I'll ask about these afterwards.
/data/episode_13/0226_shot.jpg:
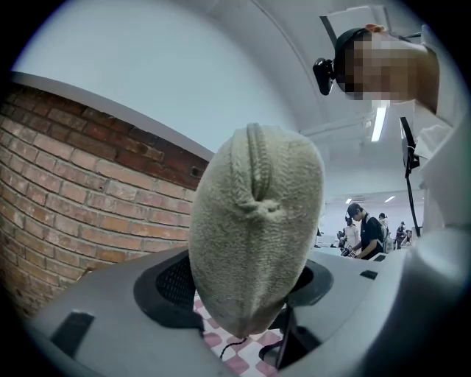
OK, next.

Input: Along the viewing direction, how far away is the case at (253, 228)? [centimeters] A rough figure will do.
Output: 6
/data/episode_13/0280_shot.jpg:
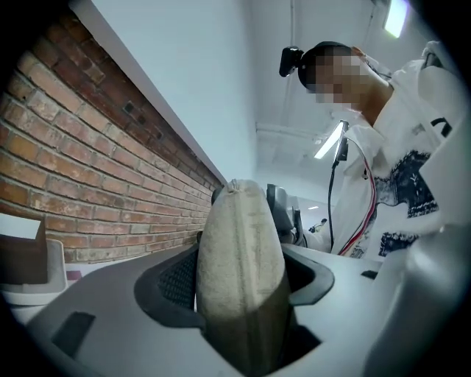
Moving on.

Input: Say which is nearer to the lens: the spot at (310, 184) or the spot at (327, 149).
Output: spot at (327, 149)
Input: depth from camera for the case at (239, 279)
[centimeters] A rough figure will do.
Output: 7
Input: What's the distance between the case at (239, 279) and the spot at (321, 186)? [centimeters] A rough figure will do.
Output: 367
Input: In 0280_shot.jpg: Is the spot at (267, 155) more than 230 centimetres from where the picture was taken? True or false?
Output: true
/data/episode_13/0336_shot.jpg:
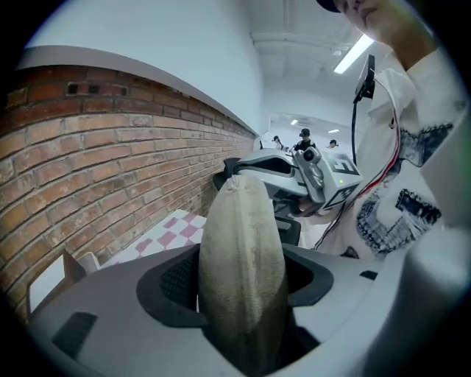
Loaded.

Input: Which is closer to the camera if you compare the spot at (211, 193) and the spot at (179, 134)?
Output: spot at (179, 134)
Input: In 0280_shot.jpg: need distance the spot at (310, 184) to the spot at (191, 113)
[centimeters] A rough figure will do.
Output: 338
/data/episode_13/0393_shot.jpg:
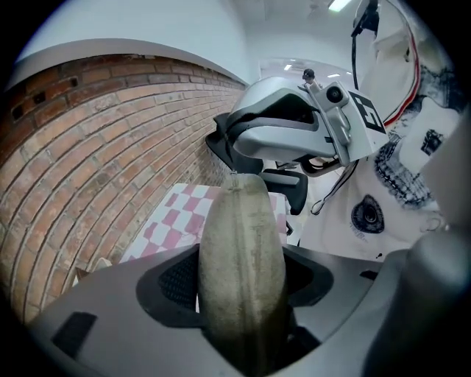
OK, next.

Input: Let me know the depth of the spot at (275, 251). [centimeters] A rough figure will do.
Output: 7
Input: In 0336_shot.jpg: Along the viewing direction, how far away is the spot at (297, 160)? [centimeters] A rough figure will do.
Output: 16
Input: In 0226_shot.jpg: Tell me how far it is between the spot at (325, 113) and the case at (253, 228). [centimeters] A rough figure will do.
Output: 203
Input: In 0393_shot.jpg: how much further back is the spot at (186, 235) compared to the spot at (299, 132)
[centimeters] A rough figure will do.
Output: 32
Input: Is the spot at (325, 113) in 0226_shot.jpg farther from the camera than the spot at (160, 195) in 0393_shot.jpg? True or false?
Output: true
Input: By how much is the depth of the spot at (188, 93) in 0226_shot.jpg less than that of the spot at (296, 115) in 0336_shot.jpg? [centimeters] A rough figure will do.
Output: 191
